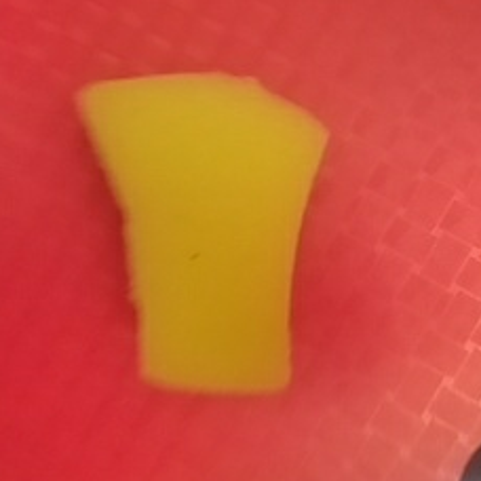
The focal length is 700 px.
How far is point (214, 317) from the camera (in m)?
0.166
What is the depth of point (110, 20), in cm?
17.1
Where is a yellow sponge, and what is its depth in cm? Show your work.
Location: (205, 235)
Endpoints: (202, 72), (202, 393)
Apparent size = 393 - 72 = 321 px
Real size ~ 7.7 cm
Distance = focal length * real size / apparent size = 700 * 7.7 / 321 = 16.8 cm
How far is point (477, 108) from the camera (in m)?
0.159
